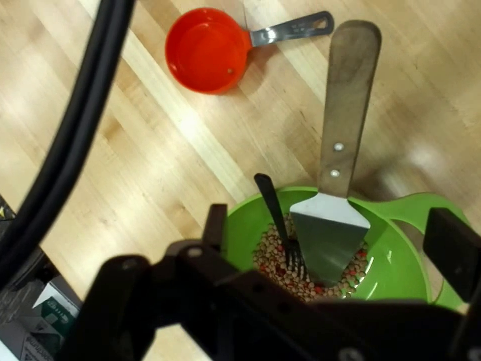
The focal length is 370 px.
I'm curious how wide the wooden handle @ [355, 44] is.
0.025 metres

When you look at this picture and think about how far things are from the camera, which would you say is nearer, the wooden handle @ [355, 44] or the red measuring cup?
The wooden handle sits closer.

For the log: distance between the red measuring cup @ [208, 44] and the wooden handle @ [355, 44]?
It's about 0.200 metres.

